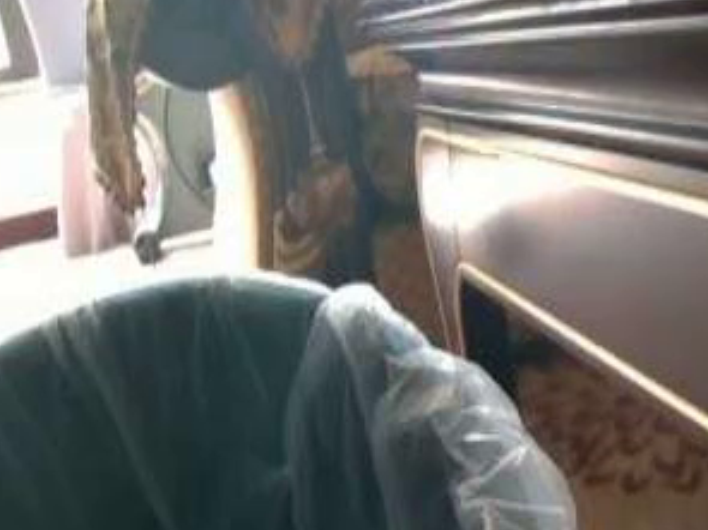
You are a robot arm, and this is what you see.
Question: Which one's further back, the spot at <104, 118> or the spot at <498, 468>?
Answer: The spot at <104, 118>

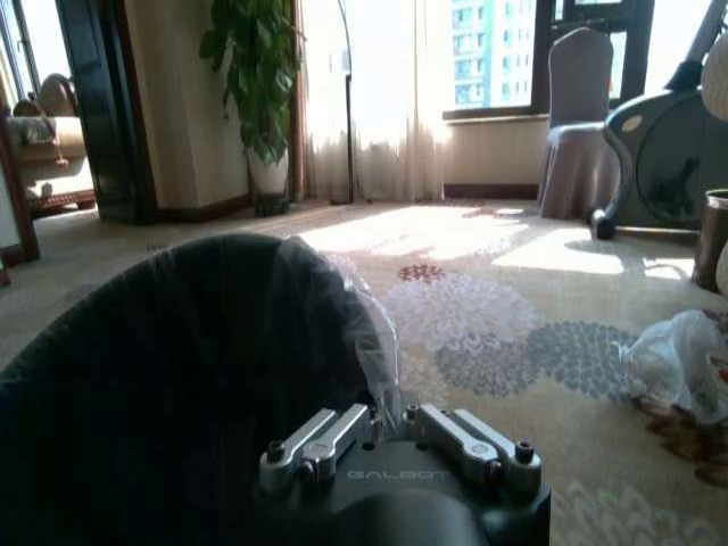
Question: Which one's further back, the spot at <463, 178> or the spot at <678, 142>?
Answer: The spot at <463, 178>

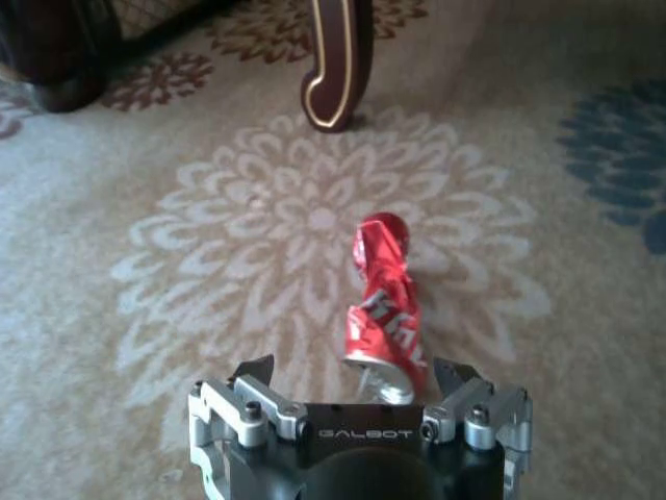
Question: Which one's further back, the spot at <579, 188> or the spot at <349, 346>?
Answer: The spot at <579, 188>

